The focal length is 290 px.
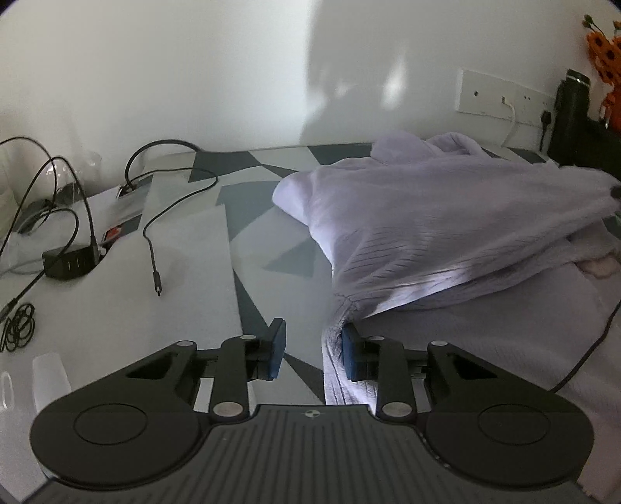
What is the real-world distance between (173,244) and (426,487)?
28.2 centimetres

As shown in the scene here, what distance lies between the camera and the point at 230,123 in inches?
15.45

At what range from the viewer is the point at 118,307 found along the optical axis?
201mm

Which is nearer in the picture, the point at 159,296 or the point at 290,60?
the point at 159,296

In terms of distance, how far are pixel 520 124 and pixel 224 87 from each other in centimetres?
59.6

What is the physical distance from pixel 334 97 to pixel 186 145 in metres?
0.240

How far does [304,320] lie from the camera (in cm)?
19.2

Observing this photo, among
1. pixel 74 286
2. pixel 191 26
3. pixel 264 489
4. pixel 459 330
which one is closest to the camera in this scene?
pixel 264 489

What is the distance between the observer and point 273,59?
0.341 metres

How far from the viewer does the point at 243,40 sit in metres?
0.316

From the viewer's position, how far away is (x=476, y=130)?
0.463 metres

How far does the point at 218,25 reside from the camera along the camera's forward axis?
29.1cm

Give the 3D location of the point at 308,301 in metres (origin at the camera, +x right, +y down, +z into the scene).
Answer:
(-0.003, 0.029, 0.204)

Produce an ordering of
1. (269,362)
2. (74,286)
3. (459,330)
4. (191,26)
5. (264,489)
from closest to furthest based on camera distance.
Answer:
(264,489) < (269,362) < (459,330) < (74,286) < (191,26)

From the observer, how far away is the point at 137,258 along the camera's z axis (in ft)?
0.819

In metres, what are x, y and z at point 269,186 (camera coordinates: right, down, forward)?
(-0.052, -0.089, 0.340)

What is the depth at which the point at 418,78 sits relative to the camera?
0.386 metres

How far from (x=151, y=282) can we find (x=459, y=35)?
574mm

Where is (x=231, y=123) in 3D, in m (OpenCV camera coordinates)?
(-0.122, -0.207, 0.392)

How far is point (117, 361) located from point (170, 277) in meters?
0.090

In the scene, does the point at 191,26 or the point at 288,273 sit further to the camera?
the point at 191,26

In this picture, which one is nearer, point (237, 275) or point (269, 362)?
point (269, 362)

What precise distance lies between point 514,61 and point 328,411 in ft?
2.170
